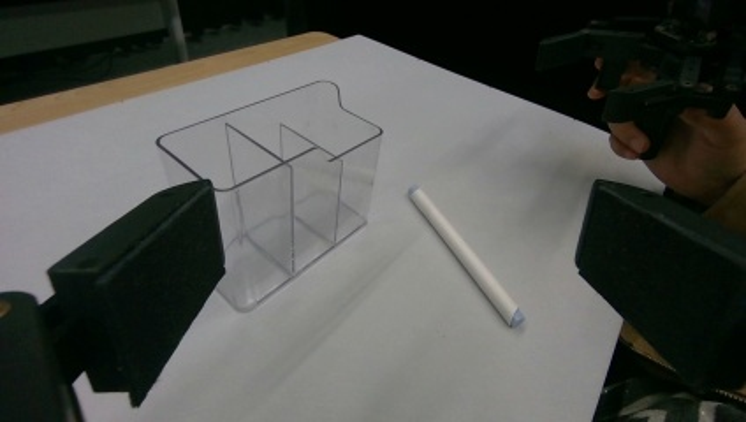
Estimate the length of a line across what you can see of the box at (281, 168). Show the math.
Real span ≈ 11.6 cm
Edges: (253, 101), (319, 257)
Span in pixels = √((319 − 253)² + (257 − 101)²) = 169 px
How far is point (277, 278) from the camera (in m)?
0.256
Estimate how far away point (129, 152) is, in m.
0.355
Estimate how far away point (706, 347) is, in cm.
6.4
